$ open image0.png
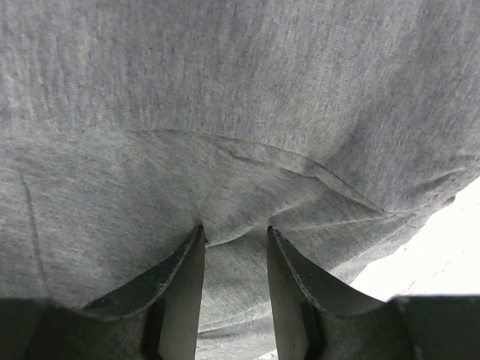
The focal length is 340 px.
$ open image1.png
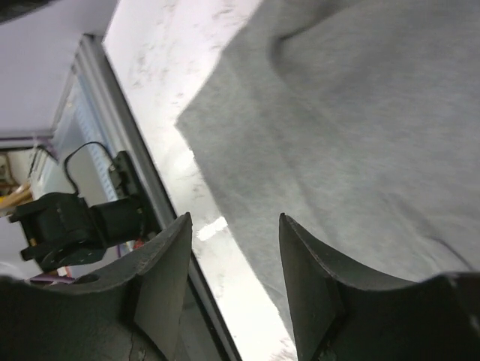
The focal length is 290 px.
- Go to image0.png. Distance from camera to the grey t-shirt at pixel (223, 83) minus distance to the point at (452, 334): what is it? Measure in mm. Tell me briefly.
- 78mm more distance.
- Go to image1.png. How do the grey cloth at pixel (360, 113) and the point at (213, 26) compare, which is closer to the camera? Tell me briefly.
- Going with the grey cloth at pixel (360, 113).
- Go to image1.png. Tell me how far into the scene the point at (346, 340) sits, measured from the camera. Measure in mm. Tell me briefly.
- Roughly 62mm.
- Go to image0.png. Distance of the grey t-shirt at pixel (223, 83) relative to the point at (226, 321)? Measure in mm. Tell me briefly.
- Roughly 131mm in a straight line.
